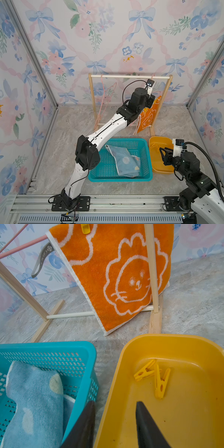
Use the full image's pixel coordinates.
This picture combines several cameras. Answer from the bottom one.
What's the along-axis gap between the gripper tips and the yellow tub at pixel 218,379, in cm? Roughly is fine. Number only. 8
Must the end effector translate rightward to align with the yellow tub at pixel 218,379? yes
